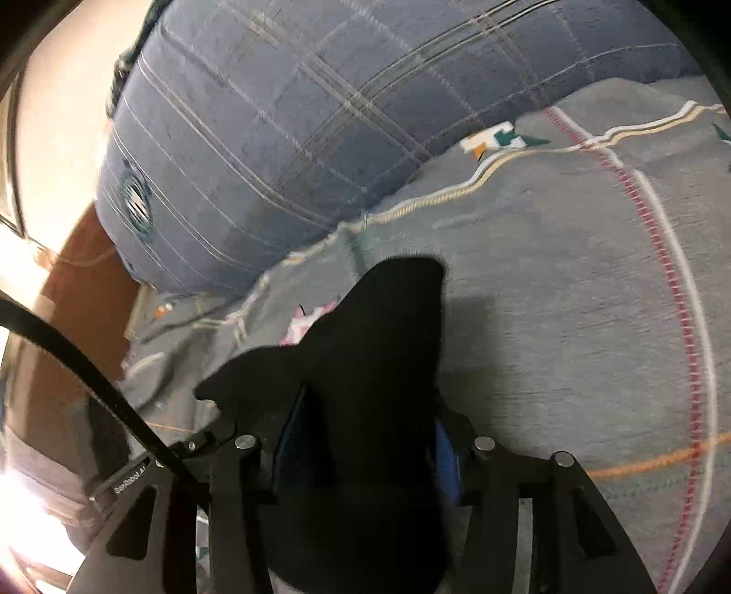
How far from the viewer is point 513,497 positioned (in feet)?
0.177

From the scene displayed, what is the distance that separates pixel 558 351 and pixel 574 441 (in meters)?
0.043

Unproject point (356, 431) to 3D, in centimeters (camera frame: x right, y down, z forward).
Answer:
(-0.2, 4.5, 10.3)

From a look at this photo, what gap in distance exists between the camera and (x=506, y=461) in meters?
0.068

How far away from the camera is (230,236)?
1.251 ft

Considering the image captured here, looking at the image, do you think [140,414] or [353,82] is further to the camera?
[140,414]

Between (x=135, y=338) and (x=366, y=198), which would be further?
(x=135, y=338)

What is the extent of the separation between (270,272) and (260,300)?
0.215ft

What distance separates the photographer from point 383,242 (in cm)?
24.1

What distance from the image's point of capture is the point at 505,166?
0.168m

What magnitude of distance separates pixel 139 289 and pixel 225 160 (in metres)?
0.546

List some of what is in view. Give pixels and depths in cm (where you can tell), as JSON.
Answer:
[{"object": "pants", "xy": [369, 388], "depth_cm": 11.1}, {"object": "brown floor", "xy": [87, 293]}, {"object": "sheet", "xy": [571, 320], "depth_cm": 10.6}]

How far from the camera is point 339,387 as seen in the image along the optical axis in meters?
0.115

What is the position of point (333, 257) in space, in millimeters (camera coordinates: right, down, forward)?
(-30, -62, 295)

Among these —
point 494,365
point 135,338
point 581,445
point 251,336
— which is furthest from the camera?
point 135,338

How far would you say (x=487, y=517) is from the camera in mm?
50

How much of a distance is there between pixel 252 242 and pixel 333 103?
23.4 cm

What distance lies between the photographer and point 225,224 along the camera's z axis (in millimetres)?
364
